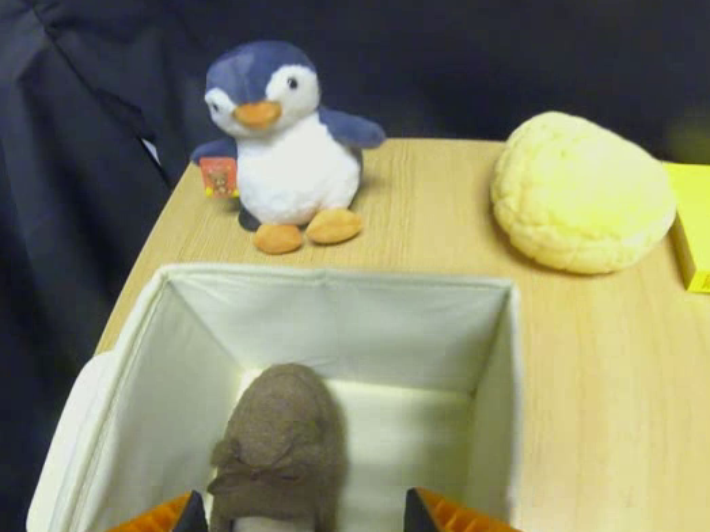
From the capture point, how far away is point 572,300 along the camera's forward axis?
38.0 cm

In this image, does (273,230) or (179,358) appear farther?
(273,230)

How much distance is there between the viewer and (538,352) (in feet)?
1.155

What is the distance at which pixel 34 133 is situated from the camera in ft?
1.877

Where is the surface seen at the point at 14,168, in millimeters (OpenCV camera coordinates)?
(-561, -213, 577)

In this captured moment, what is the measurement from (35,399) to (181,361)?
26.75 inches

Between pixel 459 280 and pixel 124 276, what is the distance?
2.621 ft

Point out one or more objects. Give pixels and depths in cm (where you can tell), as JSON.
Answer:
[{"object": "open box", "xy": [498, 356]}, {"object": "bench", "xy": [619, 382], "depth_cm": 32.2}]

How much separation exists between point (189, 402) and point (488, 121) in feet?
1.897

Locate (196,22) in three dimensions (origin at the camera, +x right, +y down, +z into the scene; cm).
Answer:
(-22.9, -44.7, 56.7)

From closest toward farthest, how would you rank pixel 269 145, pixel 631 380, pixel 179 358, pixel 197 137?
pixel 179 358 < pixel 631 380 < pixel 269 145 < pixel 197 137

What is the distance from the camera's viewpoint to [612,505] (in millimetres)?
255

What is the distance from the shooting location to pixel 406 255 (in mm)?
435

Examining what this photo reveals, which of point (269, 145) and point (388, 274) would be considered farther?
point (269, 145)

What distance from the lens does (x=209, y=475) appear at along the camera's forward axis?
279 millimetres

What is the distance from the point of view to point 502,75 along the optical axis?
534 mm

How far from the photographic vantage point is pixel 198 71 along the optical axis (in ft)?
2.183

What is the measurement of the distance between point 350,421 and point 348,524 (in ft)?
0.298
